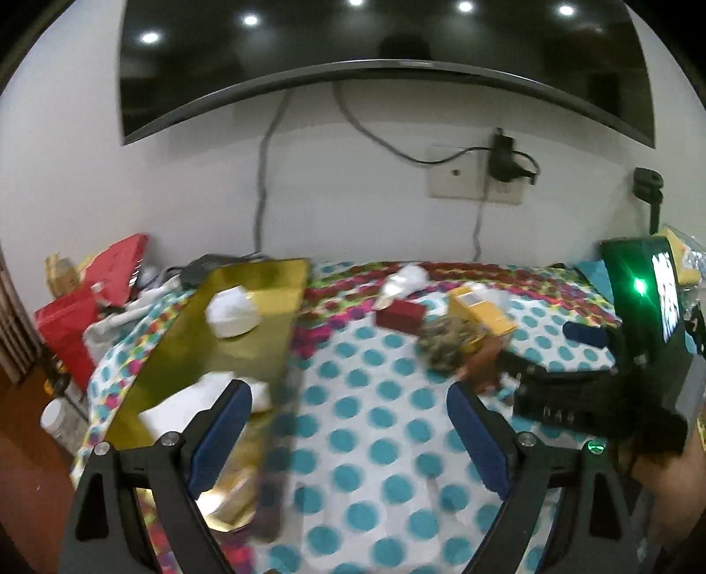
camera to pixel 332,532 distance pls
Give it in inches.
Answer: Maybe 5.5 in.
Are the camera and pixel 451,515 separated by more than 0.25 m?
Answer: No
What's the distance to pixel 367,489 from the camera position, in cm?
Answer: Somewhere near 16.7 cm.
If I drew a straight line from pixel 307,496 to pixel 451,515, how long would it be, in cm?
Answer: 10.7 cm or so.
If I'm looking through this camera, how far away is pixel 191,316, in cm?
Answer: Maybe 30.5 cm.
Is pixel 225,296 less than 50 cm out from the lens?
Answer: Yes
